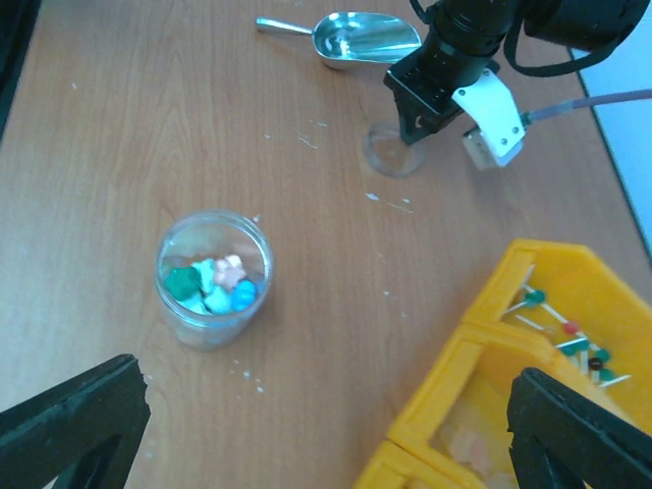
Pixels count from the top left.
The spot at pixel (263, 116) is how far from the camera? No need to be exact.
0.40 m.
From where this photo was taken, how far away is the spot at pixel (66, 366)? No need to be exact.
0.27 m.
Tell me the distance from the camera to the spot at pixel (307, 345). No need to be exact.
0.33 m.
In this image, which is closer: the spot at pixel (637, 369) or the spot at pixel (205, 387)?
The spot at pixel (205, 387).
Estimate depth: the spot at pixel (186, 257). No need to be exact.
0.26 m.
